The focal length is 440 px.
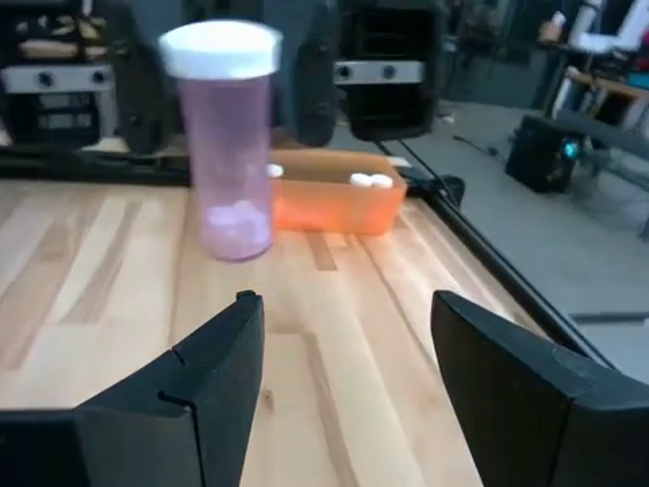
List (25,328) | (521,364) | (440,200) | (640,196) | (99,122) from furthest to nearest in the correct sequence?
(640,196) > (440,200) > (25,328) > (99,122) > (521,364)

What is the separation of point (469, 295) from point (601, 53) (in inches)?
143.35

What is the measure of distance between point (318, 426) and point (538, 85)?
5320 millimetres

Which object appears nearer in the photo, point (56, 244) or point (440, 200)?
point (56, 244)

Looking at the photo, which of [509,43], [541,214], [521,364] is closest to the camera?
[521,364]

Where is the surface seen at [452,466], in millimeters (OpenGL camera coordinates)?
(83, -145, -290)

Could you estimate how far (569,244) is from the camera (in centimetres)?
257.1

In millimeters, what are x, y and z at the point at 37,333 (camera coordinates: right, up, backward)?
(-221, -69, -335)

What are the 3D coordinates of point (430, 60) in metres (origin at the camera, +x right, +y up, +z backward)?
(0.047, 0.081, -0.194)

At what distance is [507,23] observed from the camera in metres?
4.520

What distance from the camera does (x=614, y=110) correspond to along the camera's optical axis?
3185 mm

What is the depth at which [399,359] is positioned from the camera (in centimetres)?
37.0

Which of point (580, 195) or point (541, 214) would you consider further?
point (580, 195)

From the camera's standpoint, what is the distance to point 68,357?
1.049 feet

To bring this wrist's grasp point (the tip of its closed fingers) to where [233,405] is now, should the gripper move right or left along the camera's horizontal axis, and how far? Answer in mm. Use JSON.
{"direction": "left", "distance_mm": 25}

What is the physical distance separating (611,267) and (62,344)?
2696 mm

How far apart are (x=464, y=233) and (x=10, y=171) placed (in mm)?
582

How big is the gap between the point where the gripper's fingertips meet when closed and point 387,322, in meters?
0.308

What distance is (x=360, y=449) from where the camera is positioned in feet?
0.954

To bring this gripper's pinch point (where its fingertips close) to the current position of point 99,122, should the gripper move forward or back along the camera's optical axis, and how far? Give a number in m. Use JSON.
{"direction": "forward", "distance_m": 0.079}

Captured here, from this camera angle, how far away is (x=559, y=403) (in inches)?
2.42

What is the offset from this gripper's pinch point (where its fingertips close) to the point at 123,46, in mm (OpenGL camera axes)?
(-80, 88, -46)

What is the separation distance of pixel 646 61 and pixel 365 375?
146.04 inches

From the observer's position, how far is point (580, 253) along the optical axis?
246.7 cm

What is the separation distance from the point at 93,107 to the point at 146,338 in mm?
214

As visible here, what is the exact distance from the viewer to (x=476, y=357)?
8.4 cm
